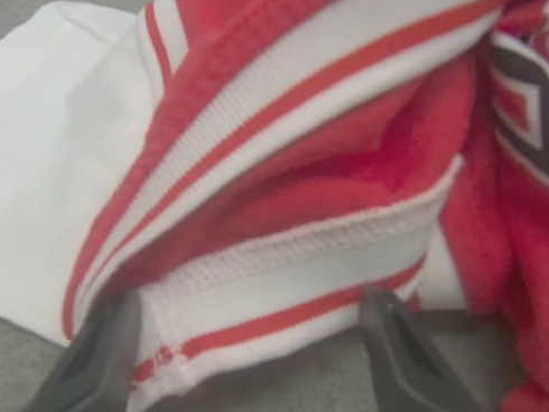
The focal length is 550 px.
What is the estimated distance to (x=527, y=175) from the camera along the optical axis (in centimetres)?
11.2

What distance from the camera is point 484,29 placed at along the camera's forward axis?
0.100 meters

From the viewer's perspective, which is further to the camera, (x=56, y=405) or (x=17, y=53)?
(x=17, y=53)

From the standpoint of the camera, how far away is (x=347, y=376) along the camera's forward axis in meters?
0.135

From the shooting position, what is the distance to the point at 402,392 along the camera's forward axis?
8.2cm

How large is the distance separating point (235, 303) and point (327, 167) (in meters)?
0.031

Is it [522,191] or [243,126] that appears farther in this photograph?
[522,191]

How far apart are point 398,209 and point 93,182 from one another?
95 millimetres

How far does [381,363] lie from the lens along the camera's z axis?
0.091m

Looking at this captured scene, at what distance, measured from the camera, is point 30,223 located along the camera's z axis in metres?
0.154

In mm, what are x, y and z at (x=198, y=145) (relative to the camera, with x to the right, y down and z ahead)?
(-13, -10, 93)

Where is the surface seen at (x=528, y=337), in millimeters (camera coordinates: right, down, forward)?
(54, 28, 120)

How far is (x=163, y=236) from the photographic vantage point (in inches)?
3.80

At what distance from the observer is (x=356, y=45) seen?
0.089 meters

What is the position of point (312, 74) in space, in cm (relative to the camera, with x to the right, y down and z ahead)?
(0.6, -2.0, 8.9)

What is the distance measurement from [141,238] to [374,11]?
2.09 inches

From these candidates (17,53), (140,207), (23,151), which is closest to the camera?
(140,207)

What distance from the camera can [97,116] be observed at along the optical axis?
17.7cm

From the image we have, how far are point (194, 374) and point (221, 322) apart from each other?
0.43 inches

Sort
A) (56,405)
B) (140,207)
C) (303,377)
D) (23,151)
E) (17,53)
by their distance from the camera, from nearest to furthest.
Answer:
(56,405)
(140,207)
(303,377)
(23,151)
(17,53)

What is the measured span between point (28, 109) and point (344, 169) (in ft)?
0.421

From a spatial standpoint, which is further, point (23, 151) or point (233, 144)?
point (23, 151)

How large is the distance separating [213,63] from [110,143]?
0.086 m
